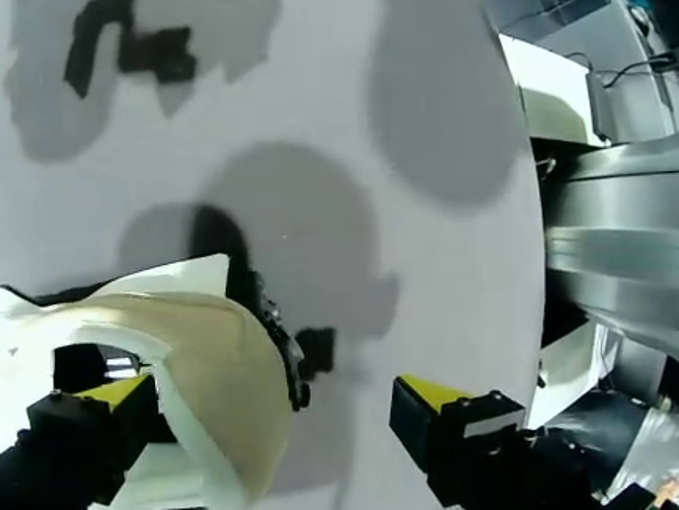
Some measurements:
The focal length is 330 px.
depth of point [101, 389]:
7.4 cm
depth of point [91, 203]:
14.6 cm
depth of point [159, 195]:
15.8 cm
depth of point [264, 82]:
17.1 cm
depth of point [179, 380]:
6.8 cm
